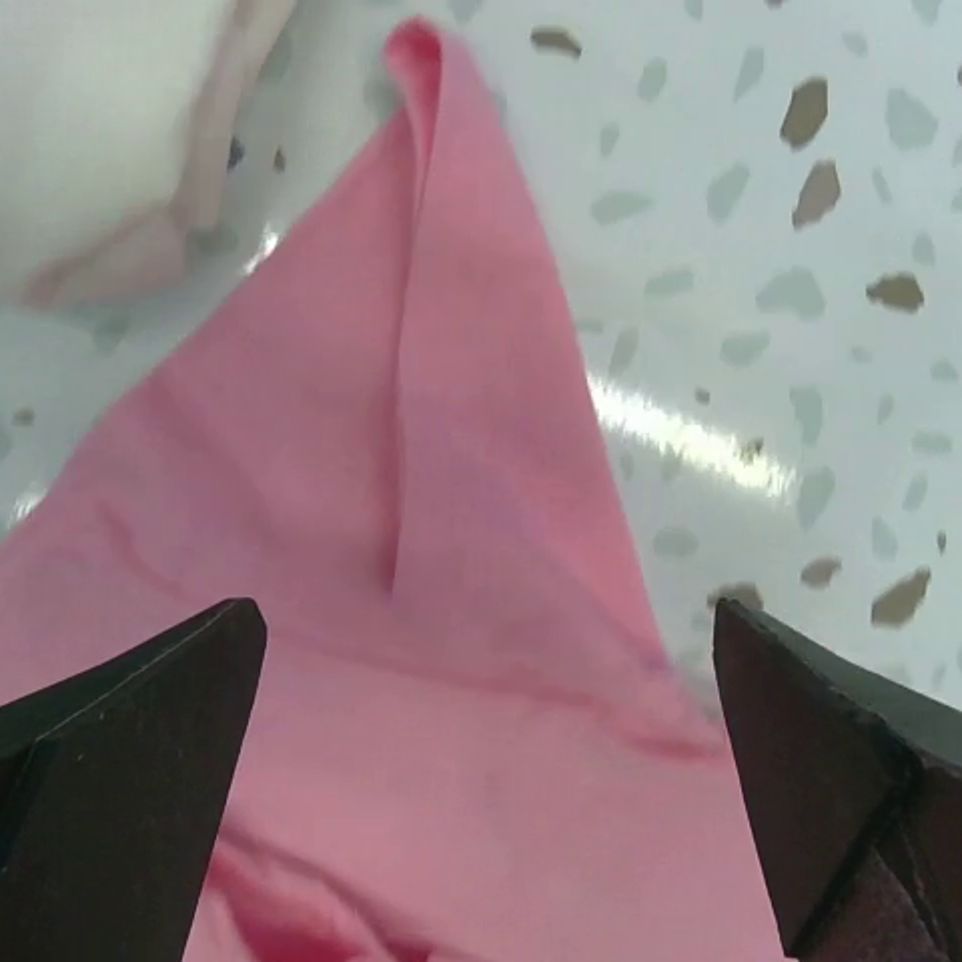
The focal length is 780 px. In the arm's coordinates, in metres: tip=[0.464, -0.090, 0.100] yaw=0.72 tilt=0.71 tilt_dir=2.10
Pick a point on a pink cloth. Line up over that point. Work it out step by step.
Pink cloth: at (486, 776)
Spot straight below the gripper: (450, 531)
Offset right in the picture ≈ 0.011 m
Offset up in the picture ≈ -0.079 m
Picture right, in the arm's axes = (cos(yaw), sin(yaw)) = (cos(0.72), sin(0.72)) = (0.752, 0.659)
Picture up, in the arm's axes = (-sin(yaw), cos(yaw)) = (-0.659, 0.752)
Move = offset right × picture right + offset up × picture up = 0.011 × (0.752, 0.659) + (-0.079) × (-0.659, 0.752) = (0.060, -0.052) m
New position = tip + move = (0.464, -0.090) + (0.060, -0.052) = (0.524, -0.142) m
Distance to move = √(0.060² + (-0.052)²) = 0.079 m
Already lined up (within 0.02 m)? 0.079 ≥ 0.02, so no
